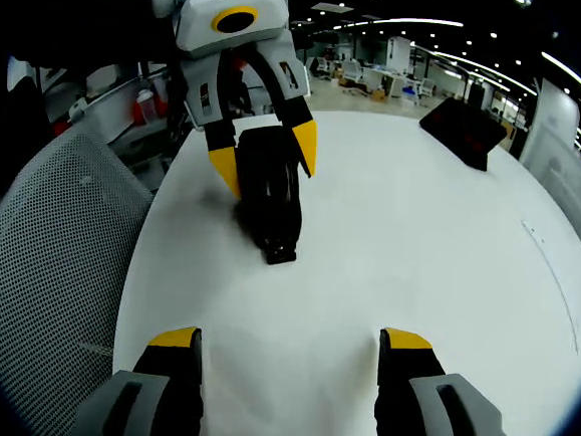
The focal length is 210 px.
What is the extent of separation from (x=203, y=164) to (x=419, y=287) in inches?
12.77

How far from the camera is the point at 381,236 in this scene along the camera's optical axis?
0.190 meters

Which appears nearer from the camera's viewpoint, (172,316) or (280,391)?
(280,391)

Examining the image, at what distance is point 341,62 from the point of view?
11.299ft

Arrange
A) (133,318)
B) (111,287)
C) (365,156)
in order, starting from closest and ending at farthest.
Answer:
(133,318) → (111,287) → (365,156)

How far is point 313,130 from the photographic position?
16.3 cm

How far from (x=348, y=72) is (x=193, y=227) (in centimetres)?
451.1

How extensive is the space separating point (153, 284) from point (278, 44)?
228 mm

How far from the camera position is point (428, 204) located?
22.1 centimetres

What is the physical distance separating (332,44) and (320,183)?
5.394m

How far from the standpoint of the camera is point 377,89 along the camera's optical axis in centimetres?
323.5

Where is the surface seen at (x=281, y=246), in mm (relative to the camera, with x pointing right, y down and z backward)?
(-7, 23, -172)

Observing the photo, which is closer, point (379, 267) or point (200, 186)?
point (379, 267)

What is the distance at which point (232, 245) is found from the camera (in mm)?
188

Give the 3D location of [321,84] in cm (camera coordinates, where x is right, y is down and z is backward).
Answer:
(62.8, -271.1, -369.2)

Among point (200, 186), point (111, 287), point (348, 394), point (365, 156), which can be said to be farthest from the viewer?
point (365, 156)

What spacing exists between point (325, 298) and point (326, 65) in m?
5.014

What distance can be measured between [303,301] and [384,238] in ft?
0.323

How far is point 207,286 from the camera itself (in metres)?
0.157

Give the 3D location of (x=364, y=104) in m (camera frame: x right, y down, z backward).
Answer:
(1.163, -1.788, -2.873)

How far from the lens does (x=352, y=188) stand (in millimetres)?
241

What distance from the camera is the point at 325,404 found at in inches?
3.70

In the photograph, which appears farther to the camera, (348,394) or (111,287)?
(111,287)
